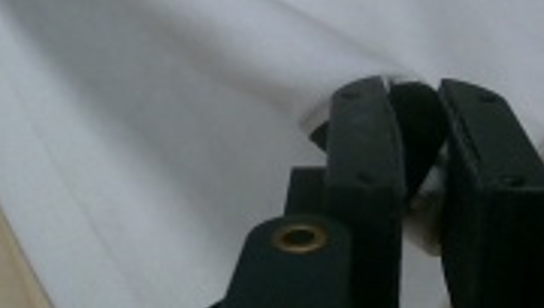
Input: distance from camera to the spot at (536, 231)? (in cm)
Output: 7.4 cm.
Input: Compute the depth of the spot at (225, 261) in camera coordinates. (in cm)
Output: 17.5 cm.
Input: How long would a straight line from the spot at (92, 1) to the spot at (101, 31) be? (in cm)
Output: 1.3 cm.
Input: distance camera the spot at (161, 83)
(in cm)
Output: 20.2 cm.
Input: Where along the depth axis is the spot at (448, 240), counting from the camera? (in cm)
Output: 8.8 cm.
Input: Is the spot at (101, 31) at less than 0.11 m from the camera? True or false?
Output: False.
